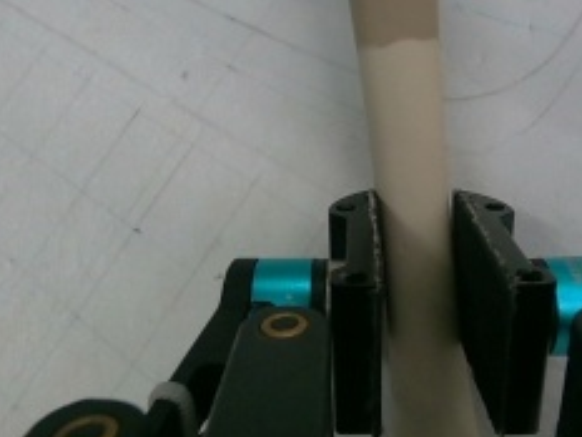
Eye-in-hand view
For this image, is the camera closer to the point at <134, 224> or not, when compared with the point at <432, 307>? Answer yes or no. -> No
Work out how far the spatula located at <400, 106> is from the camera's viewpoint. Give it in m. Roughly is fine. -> ~0.09 m
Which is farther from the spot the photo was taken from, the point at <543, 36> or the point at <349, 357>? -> The point at <543, 36>
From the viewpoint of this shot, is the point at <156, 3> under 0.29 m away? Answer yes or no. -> Yes
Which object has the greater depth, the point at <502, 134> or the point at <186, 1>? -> The point at <186, 1>
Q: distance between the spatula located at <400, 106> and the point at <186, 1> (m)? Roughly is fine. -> ~0.08 m
